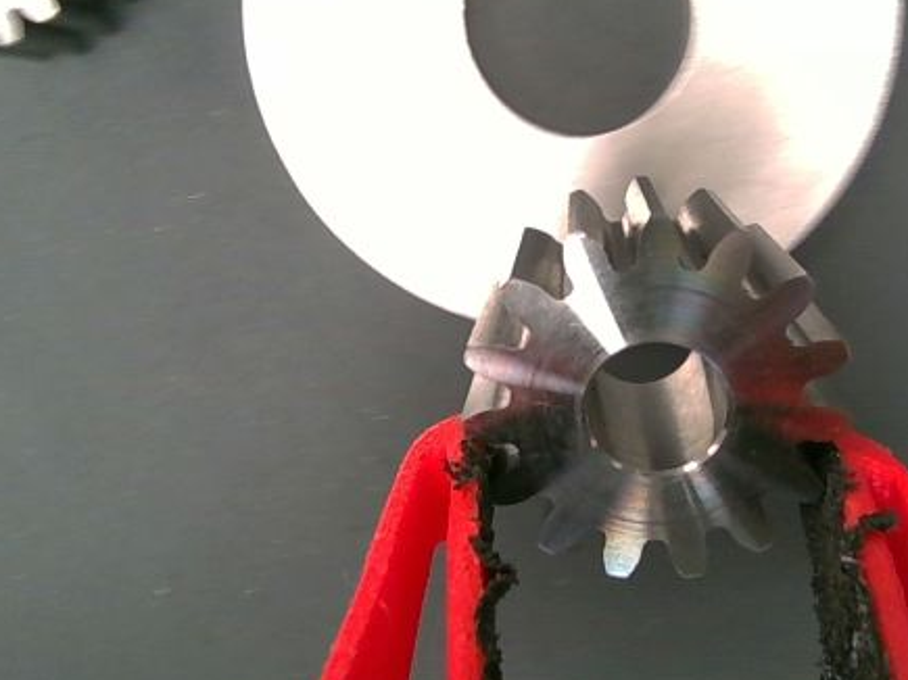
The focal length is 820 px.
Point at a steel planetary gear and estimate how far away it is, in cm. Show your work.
Pixel: (650, 432)
Edges: (468, 344), (786, 410)
Apparent span = √((786 - 468)² + (410 - 344)²) = 325 px
Physical span ≈ 3.5 cm
Distance from the camera = focal length × physical span / apparent span = 820 × 3.5 / 325 = 8.8 cm
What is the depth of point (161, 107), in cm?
17.3
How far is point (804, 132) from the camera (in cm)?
17.6
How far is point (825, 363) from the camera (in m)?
0.088
